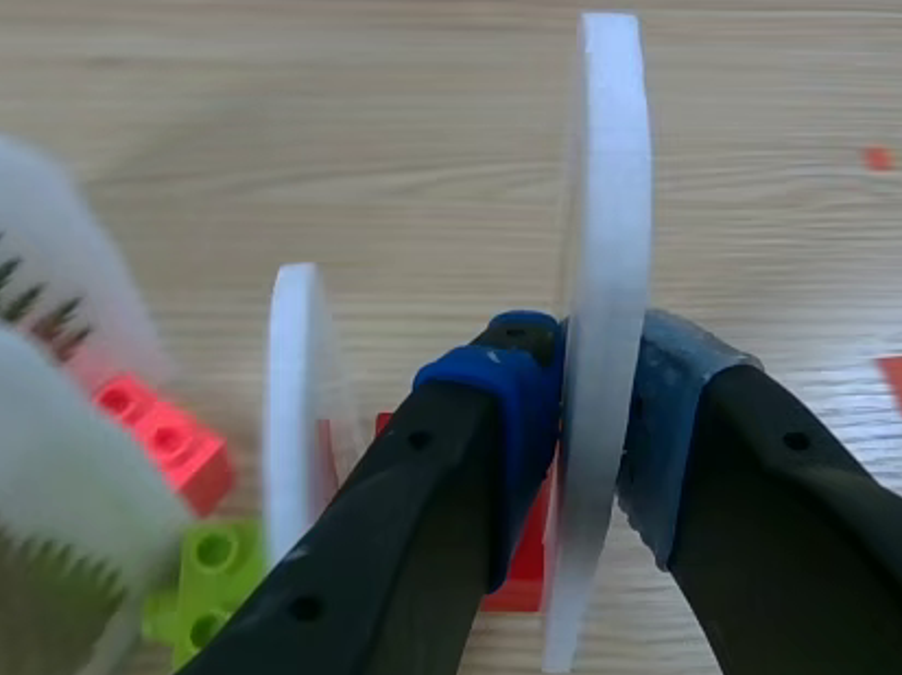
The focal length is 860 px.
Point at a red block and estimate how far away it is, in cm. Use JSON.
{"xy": [160, 431], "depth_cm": 17.8}
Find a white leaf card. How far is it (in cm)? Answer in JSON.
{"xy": [599, 210], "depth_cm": 10.7}
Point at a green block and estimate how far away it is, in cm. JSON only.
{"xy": [206, 579], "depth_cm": 16.0}
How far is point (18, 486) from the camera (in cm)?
12.0
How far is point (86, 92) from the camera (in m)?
0.275
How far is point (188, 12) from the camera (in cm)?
30.3
